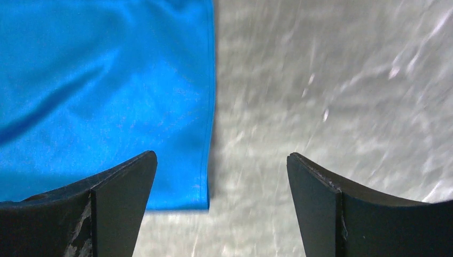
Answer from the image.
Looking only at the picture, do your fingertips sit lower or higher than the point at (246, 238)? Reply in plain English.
The fingertips are higher in the picture.
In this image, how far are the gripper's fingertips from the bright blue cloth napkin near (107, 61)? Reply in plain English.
The bright blue cloth napkin sits 15.9cm from the gripper's fingertips.
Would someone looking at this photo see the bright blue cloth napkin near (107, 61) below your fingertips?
No.
